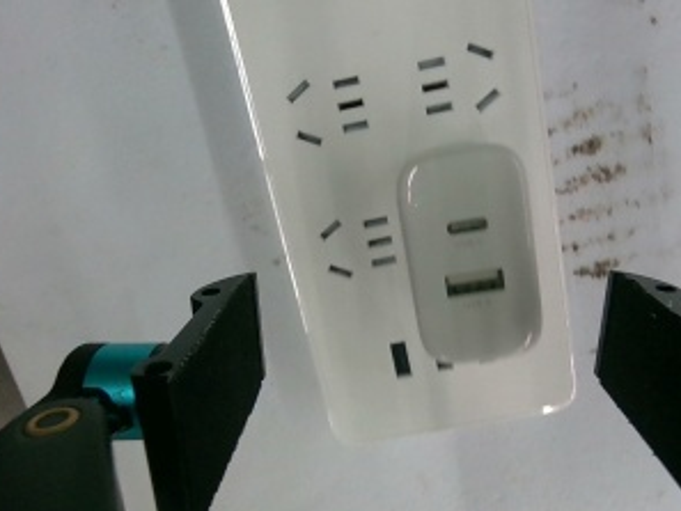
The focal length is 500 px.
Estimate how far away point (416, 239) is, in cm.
15.6
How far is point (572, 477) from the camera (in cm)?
20.9
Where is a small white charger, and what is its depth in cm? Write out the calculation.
Pixel: (471, 253)
Opposite edges: (454, 147), (486, 360)
Apparent size = √((486 - 454)² + (360 - 147)²) = 215 px
True size ≈ 7.0 cm
Depth = focal length × true size / apparent size = 500 × 7.0 / 215 = 16.3 cm
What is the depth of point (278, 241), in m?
0.187
